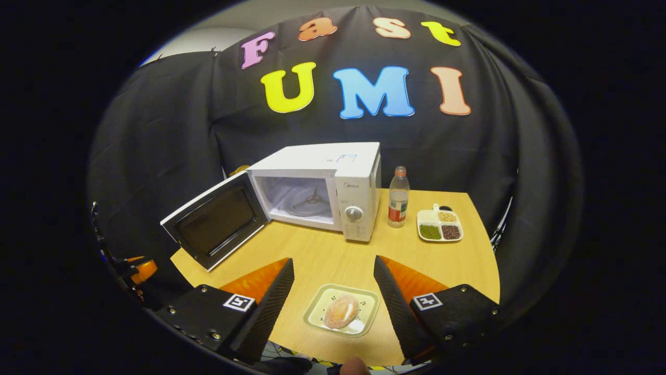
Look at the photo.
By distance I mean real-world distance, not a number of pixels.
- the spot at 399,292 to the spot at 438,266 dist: 0.358 m
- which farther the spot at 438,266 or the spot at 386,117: the spot at 386,117
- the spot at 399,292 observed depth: 0.082 m
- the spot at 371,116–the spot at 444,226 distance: 0.555 m
